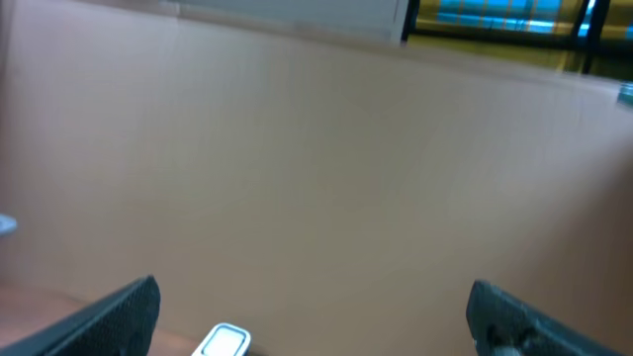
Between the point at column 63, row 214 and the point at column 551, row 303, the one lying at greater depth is the point at column 63, row 214.
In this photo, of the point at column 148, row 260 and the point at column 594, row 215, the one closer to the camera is the point at column 594, row 215.
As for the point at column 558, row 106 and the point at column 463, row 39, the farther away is the point at column 463, row 39.
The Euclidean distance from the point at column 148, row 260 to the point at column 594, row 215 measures 0.990 meters.
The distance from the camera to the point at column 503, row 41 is 2.203 meters.
